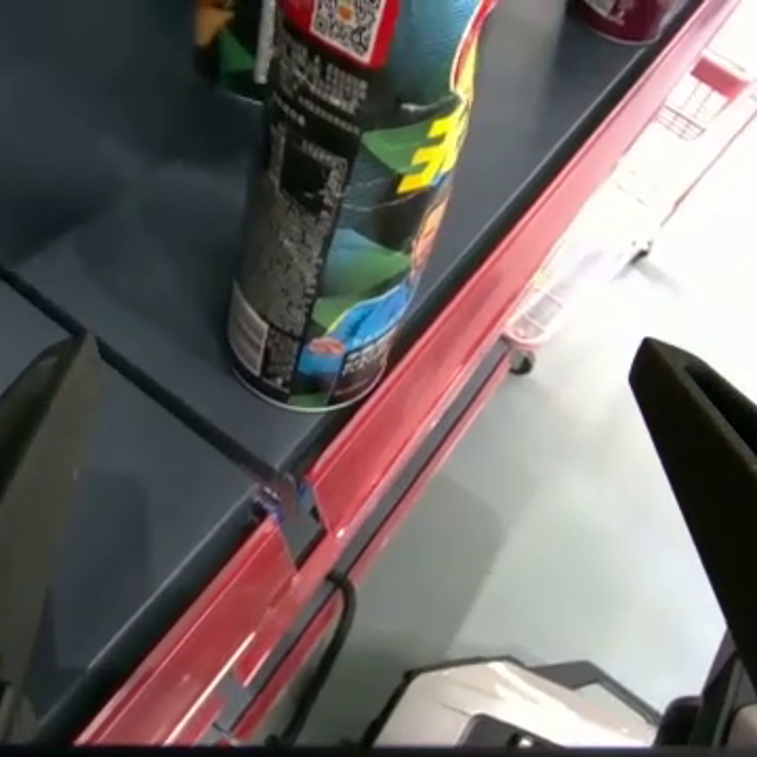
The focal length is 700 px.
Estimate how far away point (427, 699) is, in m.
0.899
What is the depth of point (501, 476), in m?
1.363
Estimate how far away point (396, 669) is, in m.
1.126
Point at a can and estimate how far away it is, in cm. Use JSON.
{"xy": [373, 64], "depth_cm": 15.1}
